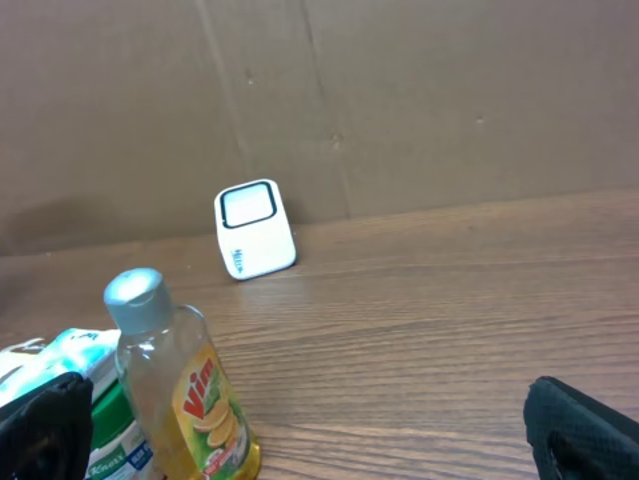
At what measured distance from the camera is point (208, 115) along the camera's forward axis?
64.0 cm

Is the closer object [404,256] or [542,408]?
[542,408]

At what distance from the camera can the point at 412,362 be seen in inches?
13.97

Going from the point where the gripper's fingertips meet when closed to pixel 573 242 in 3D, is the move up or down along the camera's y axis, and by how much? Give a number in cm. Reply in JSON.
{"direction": "up", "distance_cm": 3.2}

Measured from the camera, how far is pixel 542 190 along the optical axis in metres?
0.56

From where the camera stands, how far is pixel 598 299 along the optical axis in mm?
370

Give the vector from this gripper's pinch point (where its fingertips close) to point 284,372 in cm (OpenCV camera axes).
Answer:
(-3.1, 8.2, 28.5)

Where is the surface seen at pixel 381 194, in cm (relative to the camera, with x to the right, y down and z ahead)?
(9.0, -6.6, 62.5)

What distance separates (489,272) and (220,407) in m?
0.30

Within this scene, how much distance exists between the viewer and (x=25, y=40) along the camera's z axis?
2.186 feet

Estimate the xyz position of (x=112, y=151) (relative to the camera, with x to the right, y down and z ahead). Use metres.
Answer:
(-0.346, -0.148, 0.718)

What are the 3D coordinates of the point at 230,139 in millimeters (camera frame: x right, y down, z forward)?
(-133, -151, 649)

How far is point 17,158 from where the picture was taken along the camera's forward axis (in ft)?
2.57

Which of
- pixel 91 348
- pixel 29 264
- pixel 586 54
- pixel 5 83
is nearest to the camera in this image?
pixel 91 348

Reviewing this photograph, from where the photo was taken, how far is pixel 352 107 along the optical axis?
0.58m

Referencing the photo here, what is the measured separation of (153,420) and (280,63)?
0.48 metres

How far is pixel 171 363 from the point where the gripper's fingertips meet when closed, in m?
0.16

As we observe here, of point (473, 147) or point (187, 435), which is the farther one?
point (473, 147)

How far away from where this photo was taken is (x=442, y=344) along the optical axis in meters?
0.37

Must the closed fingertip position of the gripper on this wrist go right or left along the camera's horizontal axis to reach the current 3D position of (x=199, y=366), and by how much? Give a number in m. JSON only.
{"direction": "left", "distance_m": 0.068}

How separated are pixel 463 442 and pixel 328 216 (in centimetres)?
42.8

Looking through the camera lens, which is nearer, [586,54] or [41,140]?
[586,54]

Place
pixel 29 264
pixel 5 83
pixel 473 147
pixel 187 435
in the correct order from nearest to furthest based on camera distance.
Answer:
pixel 187 435, pixel 473 147, pixel 5 83, pixel 29 264

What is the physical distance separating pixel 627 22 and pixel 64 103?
788mm

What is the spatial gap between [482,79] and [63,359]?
516mm

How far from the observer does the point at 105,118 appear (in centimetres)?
69.1

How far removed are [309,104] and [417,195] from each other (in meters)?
0.20
